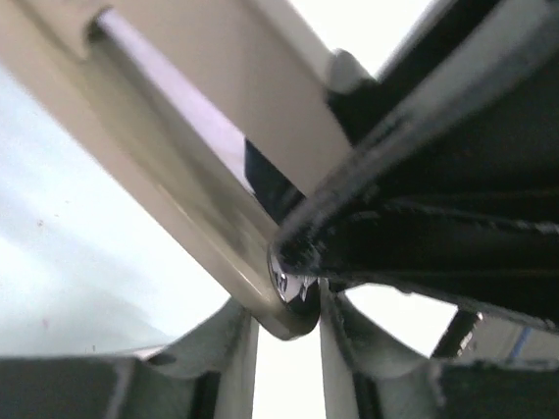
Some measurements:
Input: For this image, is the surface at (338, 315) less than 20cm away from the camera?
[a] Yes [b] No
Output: a
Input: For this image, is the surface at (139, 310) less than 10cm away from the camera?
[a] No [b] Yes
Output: a
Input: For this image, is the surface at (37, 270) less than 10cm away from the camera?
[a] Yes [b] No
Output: b
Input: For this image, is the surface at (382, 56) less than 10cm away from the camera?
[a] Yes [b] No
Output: b
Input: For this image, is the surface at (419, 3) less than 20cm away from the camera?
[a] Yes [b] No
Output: b
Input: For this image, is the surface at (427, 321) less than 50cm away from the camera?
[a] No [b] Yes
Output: b
